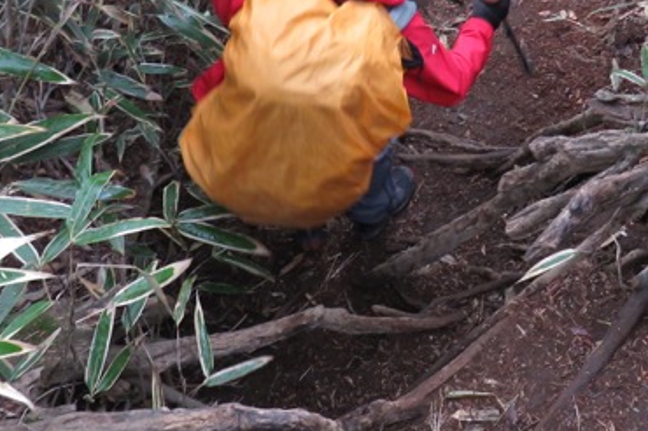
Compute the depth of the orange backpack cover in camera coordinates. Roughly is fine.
about 2.4 meters

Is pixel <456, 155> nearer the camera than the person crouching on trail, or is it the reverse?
the person crouching on trail

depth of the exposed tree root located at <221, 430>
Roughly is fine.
about 2.1 meters

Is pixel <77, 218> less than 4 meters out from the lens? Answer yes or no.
yes

